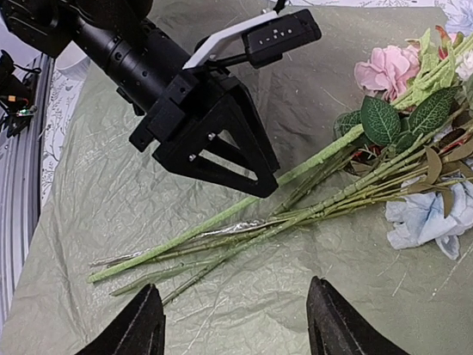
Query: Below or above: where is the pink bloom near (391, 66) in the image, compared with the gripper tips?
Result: In the image, the pink bloom near (391, 66) is above the gripper tips.
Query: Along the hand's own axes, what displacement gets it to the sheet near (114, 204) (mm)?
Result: The fingertips will meet the sheet near (114, 204) after a gripper-frame move of 128 mm to the left, 95 mm down and 182 mm forward.
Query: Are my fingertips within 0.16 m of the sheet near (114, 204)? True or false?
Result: False.
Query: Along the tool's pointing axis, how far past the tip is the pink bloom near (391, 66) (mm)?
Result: 164 mm.
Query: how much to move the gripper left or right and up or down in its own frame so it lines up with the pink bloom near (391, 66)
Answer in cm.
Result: Move the gripper 13.5 cm to the right and 5.7 cm up.
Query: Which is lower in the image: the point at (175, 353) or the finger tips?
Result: In the image, the point at (175, 353) appears lower than the finger tips.
